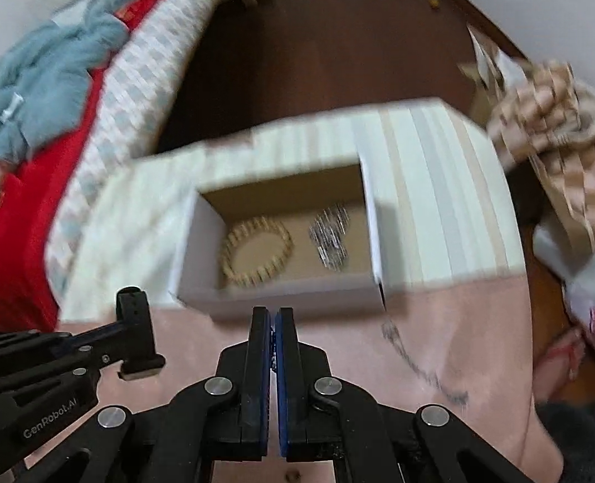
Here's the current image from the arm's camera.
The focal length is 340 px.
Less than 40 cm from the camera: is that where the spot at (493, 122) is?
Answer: No
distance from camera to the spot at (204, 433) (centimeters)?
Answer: ~6.5 cm
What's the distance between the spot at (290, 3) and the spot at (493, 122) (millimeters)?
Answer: ~1642 mm
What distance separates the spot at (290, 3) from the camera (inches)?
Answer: ~66.5 in
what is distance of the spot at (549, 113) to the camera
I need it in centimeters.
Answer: ~51.6 cm
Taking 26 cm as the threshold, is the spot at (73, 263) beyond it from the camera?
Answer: Yes
